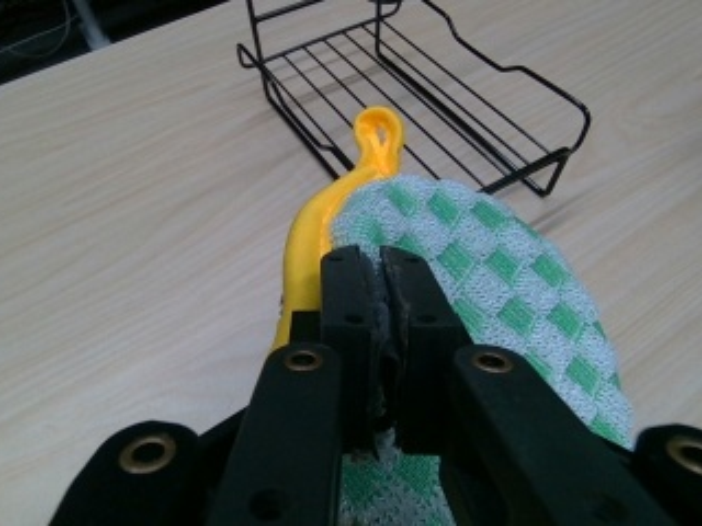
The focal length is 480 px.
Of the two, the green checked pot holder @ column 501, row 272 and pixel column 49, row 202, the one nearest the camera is the green checked pot holder @ column 501, row 272.
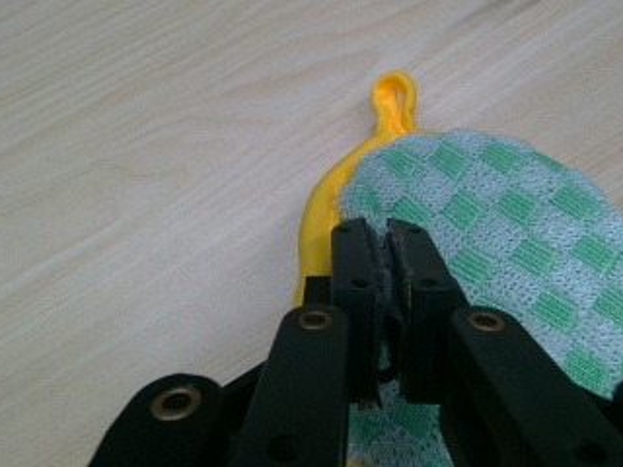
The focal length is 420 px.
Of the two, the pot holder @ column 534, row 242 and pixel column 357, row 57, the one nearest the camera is the pot holder @ column 534, row 242.
